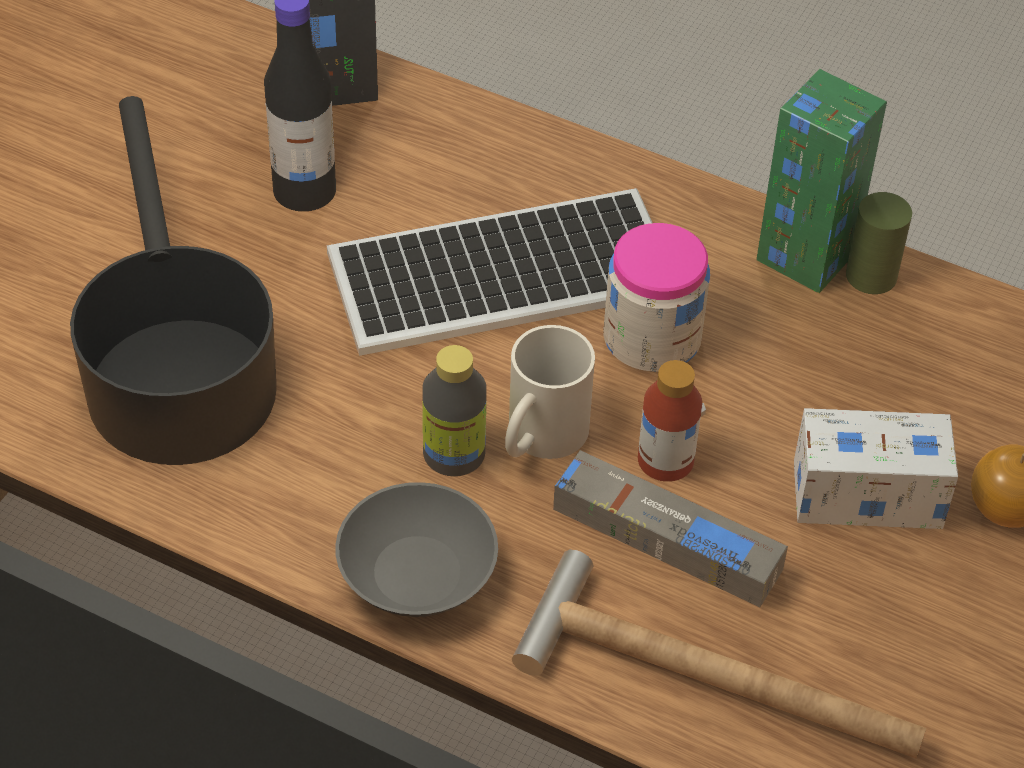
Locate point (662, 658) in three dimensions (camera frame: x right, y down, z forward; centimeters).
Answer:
(11.9, 21.7, 173.0)

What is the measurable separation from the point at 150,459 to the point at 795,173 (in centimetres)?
61.5

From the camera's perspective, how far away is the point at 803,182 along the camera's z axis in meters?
1.932

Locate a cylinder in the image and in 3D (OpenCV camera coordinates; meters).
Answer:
(878,242), at (0.328, -0.127, 1.963)

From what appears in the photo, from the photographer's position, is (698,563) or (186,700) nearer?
(186,700)

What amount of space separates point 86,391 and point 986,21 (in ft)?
6.572

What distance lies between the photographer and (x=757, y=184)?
318.2 centimetres

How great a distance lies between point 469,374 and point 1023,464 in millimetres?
463

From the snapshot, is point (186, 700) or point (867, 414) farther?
point (867, 414)

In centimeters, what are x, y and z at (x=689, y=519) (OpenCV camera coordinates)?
(14.6, 11.1, 179.9)

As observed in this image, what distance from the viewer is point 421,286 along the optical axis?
198.4 cm

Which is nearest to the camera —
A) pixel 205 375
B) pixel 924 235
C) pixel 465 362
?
pixel 465 362

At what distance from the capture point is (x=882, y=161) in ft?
10.563

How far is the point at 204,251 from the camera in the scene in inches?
74.79

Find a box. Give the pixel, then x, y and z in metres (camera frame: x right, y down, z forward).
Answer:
(670, 528), at (0.130, 0.118, 1.793)

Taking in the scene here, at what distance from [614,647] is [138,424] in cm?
43.9

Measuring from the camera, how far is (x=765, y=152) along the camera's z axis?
10.584 feet

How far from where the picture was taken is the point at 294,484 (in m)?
1.857

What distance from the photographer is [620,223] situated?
2.043m
